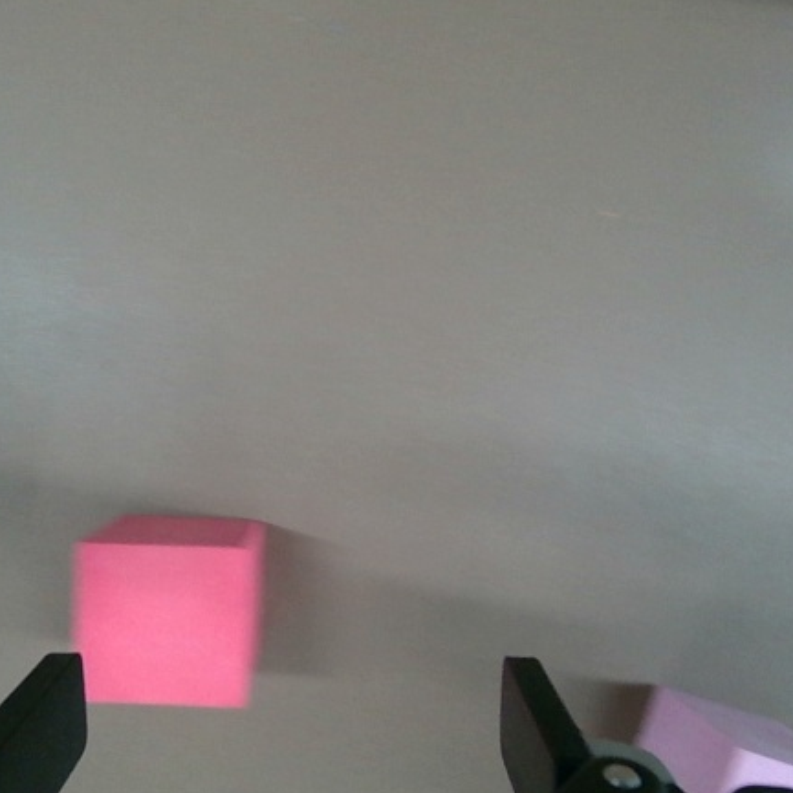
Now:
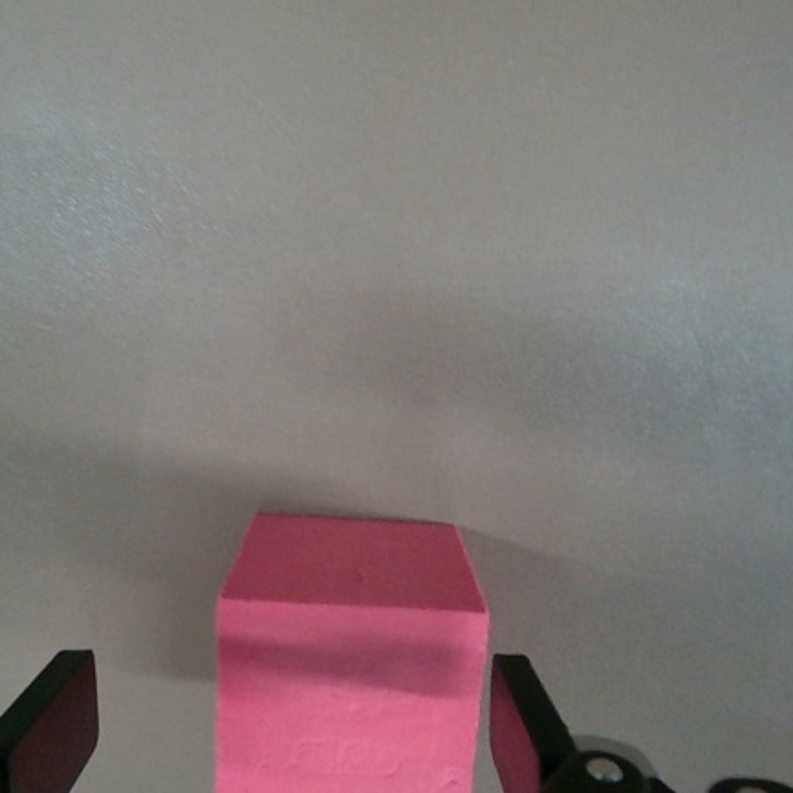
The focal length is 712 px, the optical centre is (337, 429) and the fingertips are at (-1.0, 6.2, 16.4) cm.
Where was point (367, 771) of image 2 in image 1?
[175, 661]
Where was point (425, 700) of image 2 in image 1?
[214, 611]
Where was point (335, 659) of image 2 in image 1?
[153, 582]
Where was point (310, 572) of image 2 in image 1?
[143, 535]
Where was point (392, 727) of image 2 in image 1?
[192, 630]
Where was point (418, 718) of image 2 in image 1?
[210, 624]
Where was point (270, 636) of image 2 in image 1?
[107, 566]
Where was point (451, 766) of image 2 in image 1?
[234, 657]
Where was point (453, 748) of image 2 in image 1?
[234, 644]
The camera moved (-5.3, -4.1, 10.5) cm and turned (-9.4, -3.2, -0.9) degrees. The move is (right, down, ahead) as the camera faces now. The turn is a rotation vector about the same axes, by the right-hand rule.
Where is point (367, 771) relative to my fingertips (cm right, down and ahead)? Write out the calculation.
Match in image 1: (175, 661)
Lens distortion: small
Corrected for the turn = (175, 661) rotated by (9.4, 3.2, 0.9) degrees = (219, 533)
Parallax in y = 533 - 771 = -238 px
Pixels from centre = 533 - 429 = 104 px
Depth = (focal length * move down - pixels from centre * move ahead) / parallax = (712 * (-4.1) - 104 * 10.5) / (-238) = (-2919.2 - 1092) / (-238) = -4011.2 / (-238) = 16.9 cm
Right of the camera = (x - centre x) * depth / focal length = (367 - 337) * 16.9 / 712 = 0.7 cm
Down from the camera = (y - centre y) * depth / focal length = (771 - 429) * 16.9 / 712 = 8.1 cm
Offset = (right, down, depth) - fingertips = (0.7, 8.1, 16.9) - (-1.0, 6.2, 16.4) = (1.7, 1.9, 0.5) cm
Between the fingers? no
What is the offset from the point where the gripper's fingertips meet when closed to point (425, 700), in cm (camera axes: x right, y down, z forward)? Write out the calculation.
Match in image 1: (214, 611)
Lens distortion: small
Corrected for the turn = (214, 611) rotated by (9.4, 3.2, 0.9) degrees = (256, 488)
Parallax in y = 488 - 700 = -212 px
Pixels from centre = 488 - 429 = 59 px
Depth = (focal length * move down - pixels from centre * move ahead) / parallax = (712 * (-4.1) - 59 * 10.5) / (-212) = (-2919.2 - 619.5) / (-212) = -3538.7 / (-212) = 16.7 cm
Right of the camera = (x - centre x) * depth / focal length = (425 - 337) * 16.7 / 712 = 2.1 cm
Down from the camera = (y - centre y) * depth / focal length = (700 - 429) * 16.7 / 712 = 6.4 cm
Offset = (right, down, depth) - fingertips = (2.1, 6.4, 16.7) - (-1.0, 6.2, 16.4) = (3.1, 0.2, 0.3) cm
Between the fingers? maybe
